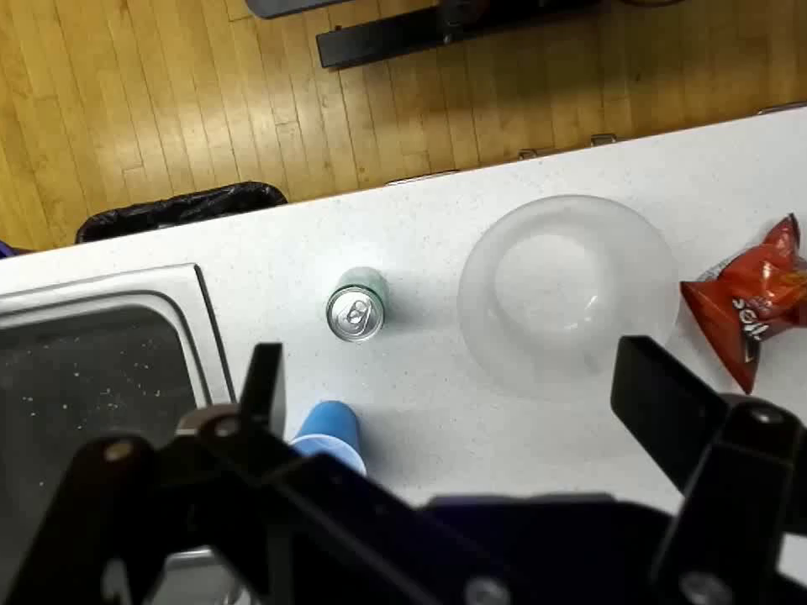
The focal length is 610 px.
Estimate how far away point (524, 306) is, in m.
0.663
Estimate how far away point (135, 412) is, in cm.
75.9
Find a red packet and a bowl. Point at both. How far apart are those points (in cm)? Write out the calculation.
Red packet: pixel (771, 295), depth ≈ 58.7 cm
Bowl: pixel (564, 289), depth ≈ 65.4 cm
Gap across the image ≈ 17.2 cm
Depth gap = 65.4 − 58.7 = 6.7 cm
Distance = √(gap across the image² + depth gap²) = √(17.2² + 6.7²) = 18.5 cm
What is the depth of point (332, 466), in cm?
9.6
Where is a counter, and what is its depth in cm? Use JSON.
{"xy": [422, 369], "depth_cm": 69.3}
